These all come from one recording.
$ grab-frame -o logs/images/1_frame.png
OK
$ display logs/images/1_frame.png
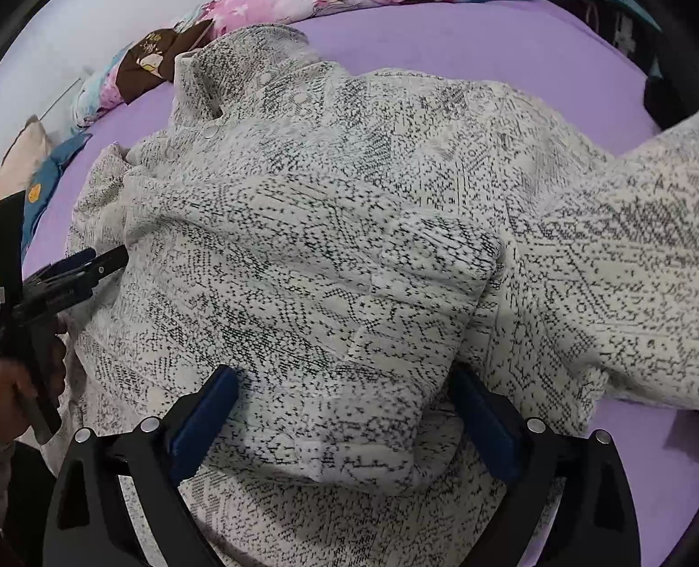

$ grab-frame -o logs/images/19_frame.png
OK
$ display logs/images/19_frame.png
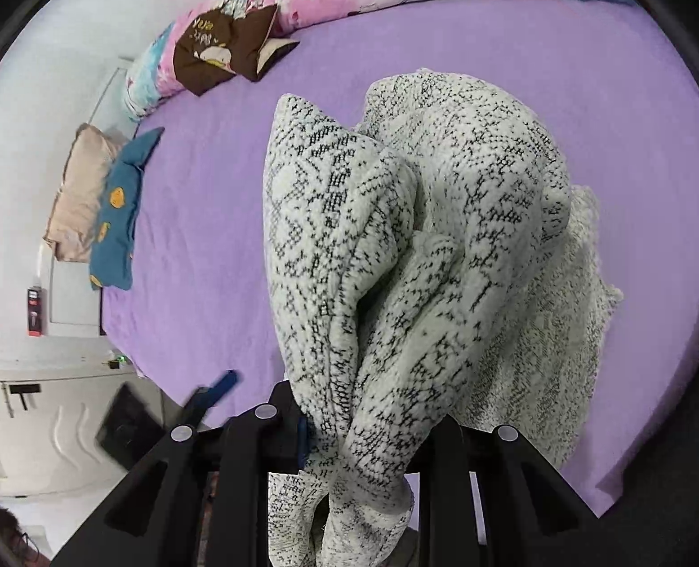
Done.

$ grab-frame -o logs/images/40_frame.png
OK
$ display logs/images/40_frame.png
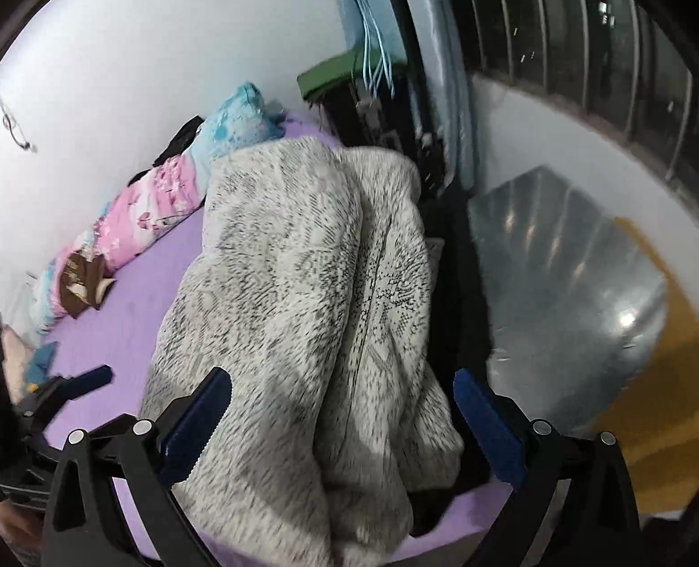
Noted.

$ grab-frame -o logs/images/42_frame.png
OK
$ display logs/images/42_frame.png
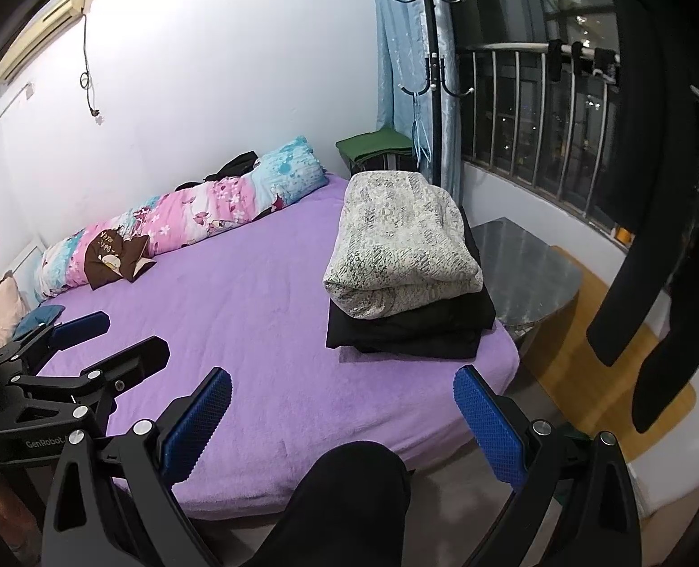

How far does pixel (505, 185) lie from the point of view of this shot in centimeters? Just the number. 106.9
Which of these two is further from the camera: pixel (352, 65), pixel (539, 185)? pixel (352, 65)
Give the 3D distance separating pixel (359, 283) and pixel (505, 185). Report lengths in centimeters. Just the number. 108.7
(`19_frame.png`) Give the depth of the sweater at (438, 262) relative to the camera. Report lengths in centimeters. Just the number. 7.8
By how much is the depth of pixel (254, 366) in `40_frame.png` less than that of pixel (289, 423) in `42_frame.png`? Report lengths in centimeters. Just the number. 27.1
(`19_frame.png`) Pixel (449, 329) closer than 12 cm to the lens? yes
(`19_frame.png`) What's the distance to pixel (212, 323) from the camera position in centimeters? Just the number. 55.2
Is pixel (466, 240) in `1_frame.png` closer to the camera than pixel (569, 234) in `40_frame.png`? yes
